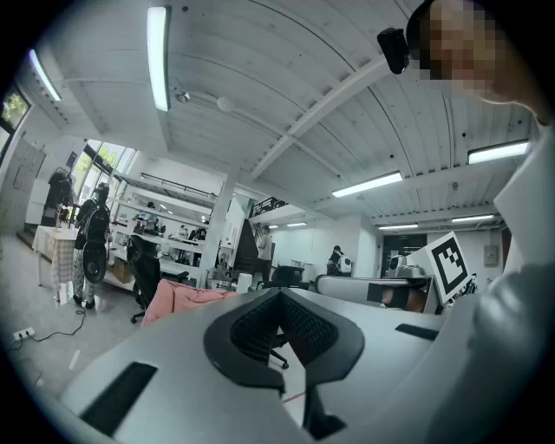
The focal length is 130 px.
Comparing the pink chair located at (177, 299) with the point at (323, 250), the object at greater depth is the point at (323, 250).
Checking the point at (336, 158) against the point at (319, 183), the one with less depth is the point at (336, 158).
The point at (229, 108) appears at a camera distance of 3.7 feet.
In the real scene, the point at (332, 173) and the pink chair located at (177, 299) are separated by 9.7 feet, point to point.
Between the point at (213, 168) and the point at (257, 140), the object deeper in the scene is the point at (213, 168).
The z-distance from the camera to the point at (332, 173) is 8.0 feet.
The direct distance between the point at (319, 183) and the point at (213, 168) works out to 7.8 feet.
